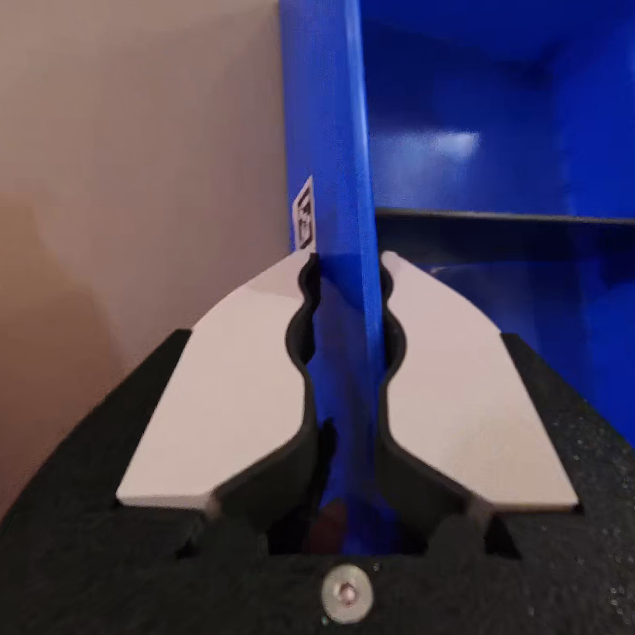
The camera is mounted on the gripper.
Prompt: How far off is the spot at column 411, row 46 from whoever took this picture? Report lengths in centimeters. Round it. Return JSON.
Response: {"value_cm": 23}

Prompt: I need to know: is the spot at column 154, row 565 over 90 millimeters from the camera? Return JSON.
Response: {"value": false}

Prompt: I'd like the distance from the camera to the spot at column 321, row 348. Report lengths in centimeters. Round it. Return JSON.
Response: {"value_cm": 15}

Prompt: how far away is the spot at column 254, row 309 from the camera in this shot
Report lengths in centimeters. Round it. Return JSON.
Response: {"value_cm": 10}

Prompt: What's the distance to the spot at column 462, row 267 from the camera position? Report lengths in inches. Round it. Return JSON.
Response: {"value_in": 9}

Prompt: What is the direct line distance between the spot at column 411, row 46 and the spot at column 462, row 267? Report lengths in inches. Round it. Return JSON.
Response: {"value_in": 5}

